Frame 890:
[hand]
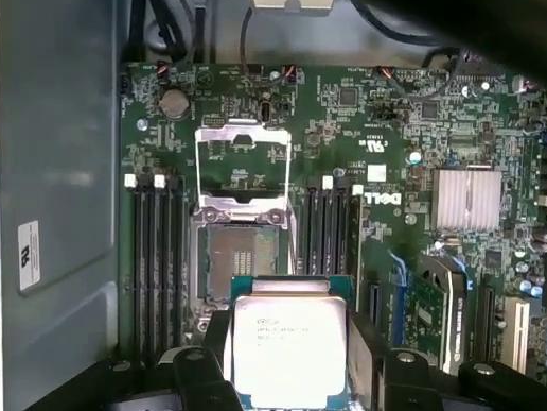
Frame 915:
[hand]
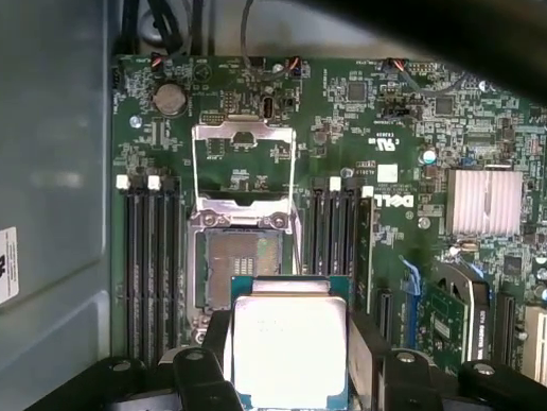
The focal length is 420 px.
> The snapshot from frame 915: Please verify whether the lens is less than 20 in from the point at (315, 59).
Yep.
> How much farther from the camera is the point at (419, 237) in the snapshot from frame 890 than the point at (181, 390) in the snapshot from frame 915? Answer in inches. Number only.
8
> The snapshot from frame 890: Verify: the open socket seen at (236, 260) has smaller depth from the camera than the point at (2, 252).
Nope.
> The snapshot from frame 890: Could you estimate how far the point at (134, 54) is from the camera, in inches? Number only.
12
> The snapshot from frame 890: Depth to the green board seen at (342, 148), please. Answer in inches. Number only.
12
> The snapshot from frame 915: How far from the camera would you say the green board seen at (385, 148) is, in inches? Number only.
11
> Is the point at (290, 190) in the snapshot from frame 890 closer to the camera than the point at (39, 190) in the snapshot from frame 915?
Nope.
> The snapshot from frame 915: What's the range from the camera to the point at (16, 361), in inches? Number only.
7
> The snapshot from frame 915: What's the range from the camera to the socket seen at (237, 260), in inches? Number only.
11
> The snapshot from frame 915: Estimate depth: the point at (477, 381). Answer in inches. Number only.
4
